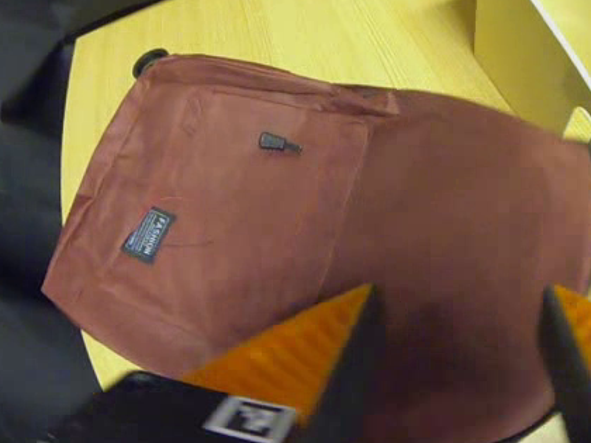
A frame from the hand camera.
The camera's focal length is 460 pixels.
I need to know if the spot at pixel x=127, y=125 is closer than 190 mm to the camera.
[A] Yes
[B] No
B
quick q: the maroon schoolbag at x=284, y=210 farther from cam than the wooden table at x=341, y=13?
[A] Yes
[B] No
B
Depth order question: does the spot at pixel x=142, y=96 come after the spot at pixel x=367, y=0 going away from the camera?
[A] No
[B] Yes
A
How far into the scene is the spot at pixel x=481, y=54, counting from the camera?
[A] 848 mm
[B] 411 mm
B
